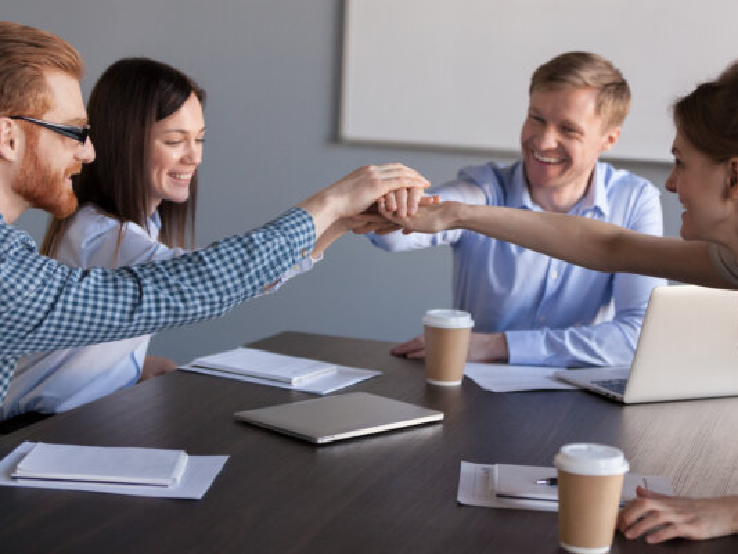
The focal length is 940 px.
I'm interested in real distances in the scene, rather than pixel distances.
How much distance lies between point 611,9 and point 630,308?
1.50 metres

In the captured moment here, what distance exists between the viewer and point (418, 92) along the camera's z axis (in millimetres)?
3597

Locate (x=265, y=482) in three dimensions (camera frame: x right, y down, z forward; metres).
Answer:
(-0.14, 0.27, 1.24)

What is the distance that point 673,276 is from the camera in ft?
5.96

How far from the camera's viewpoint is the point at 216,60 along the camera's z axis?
3.92 m

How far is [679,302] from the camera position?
1670 mm

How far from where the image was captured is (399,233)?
238cm

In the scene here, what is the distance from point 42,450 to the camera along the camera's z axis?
1299mm

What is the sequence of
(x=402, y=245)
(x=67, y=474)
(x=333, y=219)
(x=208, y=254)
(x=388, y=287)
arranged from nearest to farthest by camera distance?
(x=67, y=474) < (x=208, y=254) < (x=333, y=219) < (x=402, y=245) < (x=388, y=287)

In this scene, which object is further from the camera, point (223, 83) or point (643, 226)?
point (223, 83)

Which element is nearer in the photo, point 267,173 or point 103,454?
point 103,454

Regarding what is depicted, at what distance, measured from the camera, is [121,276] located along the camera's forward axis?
1404 millimetres

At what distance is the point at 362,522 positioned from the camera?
112cm

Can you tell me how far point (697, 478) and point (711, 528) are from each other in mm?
213

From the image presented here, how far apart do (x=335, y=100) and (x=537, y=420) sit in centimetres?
243

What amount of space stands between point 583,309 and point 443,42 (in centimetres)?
150

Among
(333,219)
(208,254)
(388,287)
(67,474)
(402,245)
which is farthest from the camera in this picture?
(388,287)

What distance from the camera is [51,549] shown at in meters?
1.02

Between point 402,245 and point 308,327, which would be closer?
point 402,245

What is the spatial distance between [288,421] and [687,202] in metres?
0.71

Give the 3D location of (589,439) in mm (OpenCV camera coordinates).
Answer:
(350, 258, 1481)

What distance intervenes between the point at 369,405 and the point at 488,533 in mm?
509

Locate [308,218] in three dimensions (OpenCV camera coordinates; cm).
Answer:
(-10, -10, 160)
